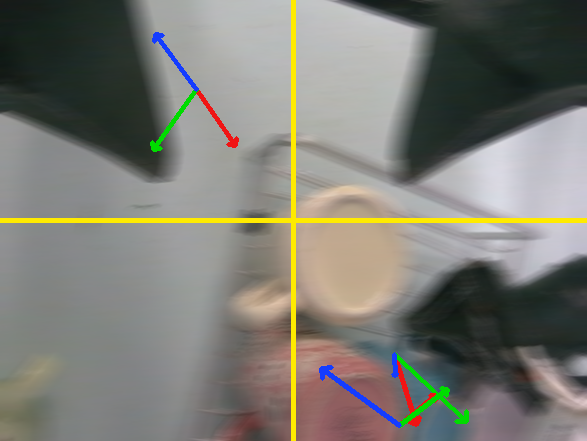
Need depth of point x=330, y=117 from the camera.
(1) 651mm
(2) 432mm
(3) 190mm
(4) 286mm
(2) 432mm
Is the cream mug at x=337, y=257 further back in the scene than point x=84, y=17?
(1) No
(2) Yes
(2) Yes
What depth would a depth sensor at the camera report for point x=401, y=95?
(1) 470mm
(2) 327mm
(1) 470mm
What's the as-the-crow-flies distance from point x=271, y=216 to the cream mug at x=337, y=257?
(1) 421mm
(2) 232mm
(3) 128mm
(3) 128mm
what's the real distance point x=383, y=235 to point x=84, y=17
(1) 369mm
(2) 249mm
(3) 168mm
(2) 249mm
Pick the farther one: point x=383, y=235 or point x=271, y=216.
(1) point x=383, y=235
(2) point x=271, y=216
(2) point x=271, y=216
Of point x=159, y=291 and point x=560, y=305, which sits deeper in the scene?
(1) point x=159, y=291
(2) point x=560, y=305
(1) point x=159, y=291
